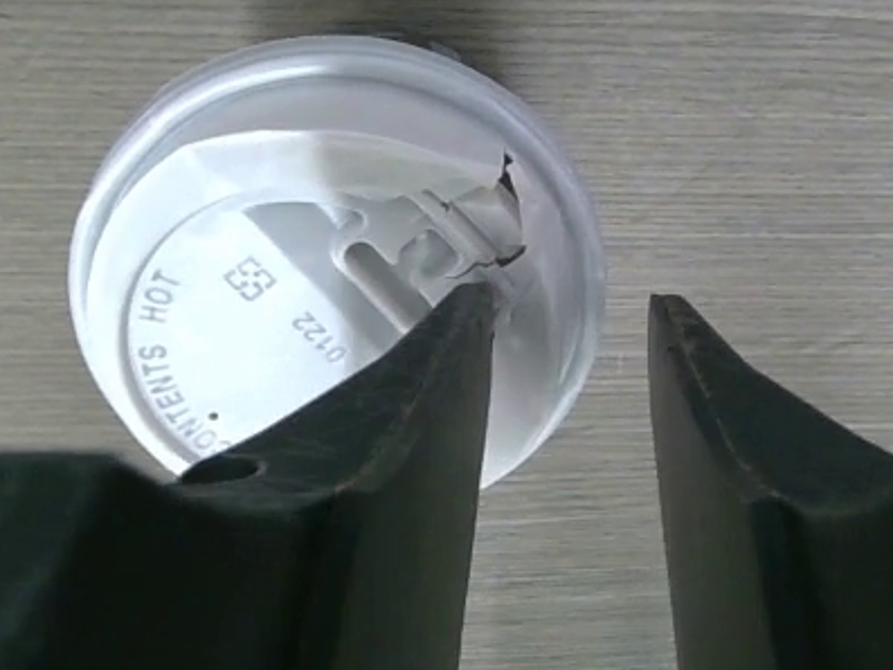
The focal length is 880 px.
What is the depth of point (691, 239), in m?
0.256
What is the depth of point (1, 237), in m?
0.236
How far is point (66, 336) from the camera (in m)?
0.248
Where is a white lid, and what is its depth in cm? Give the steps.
Location: (311, 187)
Opposite edges: (73, 245), (601, 268)
Size in pixels = sqrt((601 - 73)^2 + (268 - 245)^2) = 529 px
Physical size ≈ 8.6 cm
Distance from the camera = focal length * physical size / size in pixels = 880 * 8.6 / 529 = 14.3 cm
